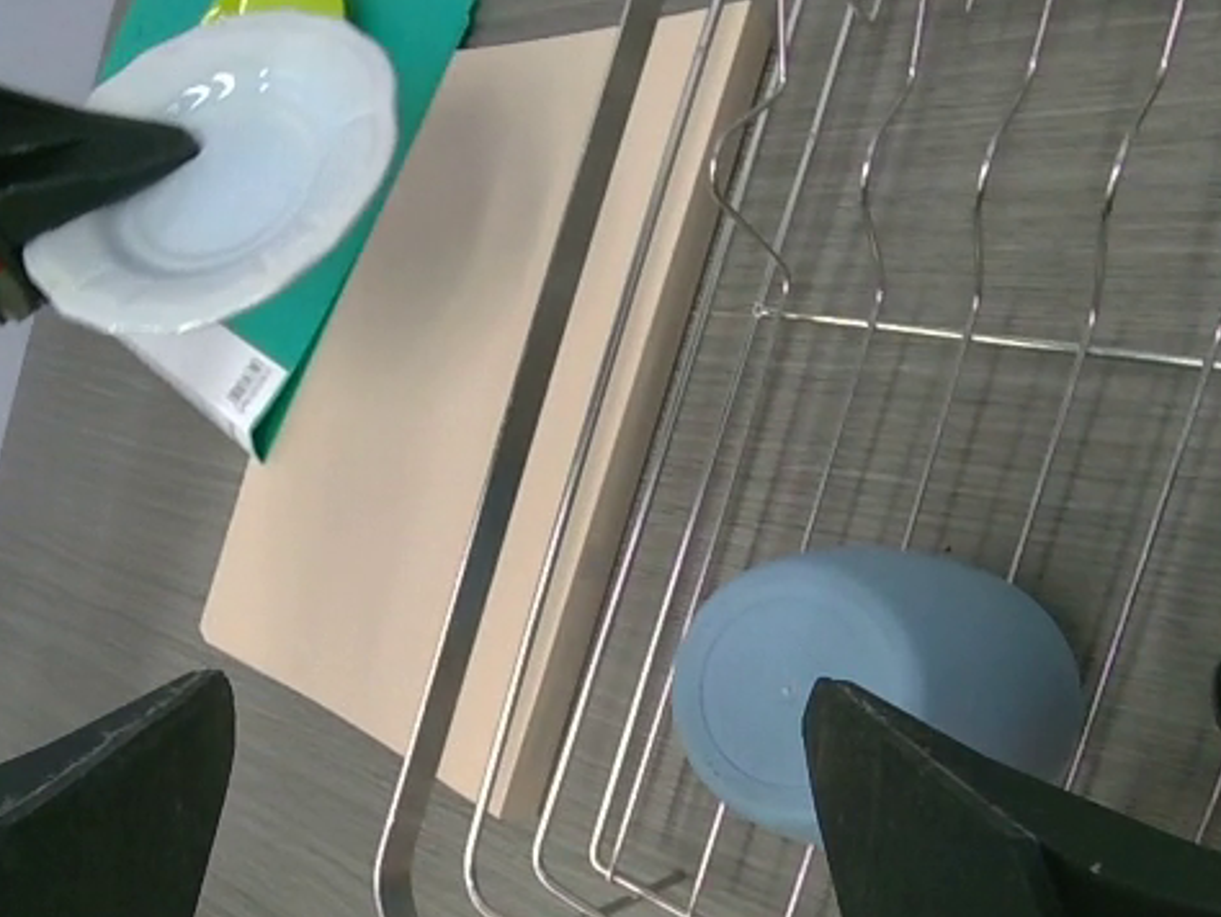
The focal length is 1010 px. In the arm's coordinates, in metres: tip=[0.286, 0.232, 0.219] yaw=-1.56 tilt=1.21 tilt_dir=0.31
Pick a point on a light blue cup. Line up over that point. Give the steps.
Light blue cup: at (926, 632)
Going straight down, the gripper lands at: (730, 736)
Offset right in the image ~ 0.037 m
Offset up in the image ~ 0.019 m
Image right, in the arm's axes = (cos(yaw), sin(yaw)) = (cos(-1.56), sin(-1.56)) = (0.011, -1.000)
Image up, in the arm's axes = (-sin(yaw), cos(yaw)) = (1.000, 0.011)
Move = offset right * image right + offset up * image up = 0.037 * (0.011, -1.000) + 0.019 * (1.000, 0.011) = (0.019, -0.037) m
New position = tip + move = (0.286, 0.232) + (0.019, -0.037) = (0.305, 0.195) m
Length of the move = sqrt(0.019**2 + (-0.037)**2) = 0.042 m
Lined up before moving (within 0.02 m)? 0.042 >= 0.02, so no
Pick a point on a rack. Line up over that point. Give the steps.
Rack: at (1018, 325)
Going straight down, the gripper lands at: (730, 736)
Offset right in the image ~ 0.040 m
Offset up in the image ~ 0.130 m
Image right, in the arm's axes = (cos(yaw), sin(yaw)) = (cos(-1.56), sin(-1.56)) = (0.011, -1.000)
Image up, in the arm's axes = (-sin(yaw), cos(yaw)) = (1.000, 0.011)
Move = offset right * image right + offset up * image up = 0.040 * (0.011, -1.000) + 0.130 * (1.000, 0.011) = (0.130, -0.039) m
New position = tip + move = (0.286, 0.232) + (0.130, -0.039) = (0.416, 0.193) m
Length of the move = sqrt(0.130**2 + (-0.039)**2) = 0.136 m
Lined up before moving (within 0.02 m)? 0.136 >= 0.02, so no
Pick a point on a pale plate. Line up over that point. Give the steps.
Pale plate: at (284, 94)
Going straight down, the gripper lands at: (730, 736)
Offset right in the image ~ -0.178 m
Offset up in the image ~ 0.246 m
Image right, in the arm's axes = (cos(yaw), sin(yaw)) = (cos(-1.56), sin(-1.56)) = (0.011, -1.000)
Image up, in the arm's axes = (-sin(yaw), cos(yaw)) = (1.000, 0.011)
Move = offset right * image right + offset up * image up = -0.178 * (0.011, -1.000) + 0.246 * (1.000, 0.011) = (0.244, 0.181) m
New position = tip + move = (0.286, 0.232) + (0.244, 0.181) = (0.530, 0.413) m
Length of the move = sqrt(0.244**2 + 0.181**2) = 0.304 m
Lined up before moving (within 0.02 m)? 0.304 >= 0.02, so no
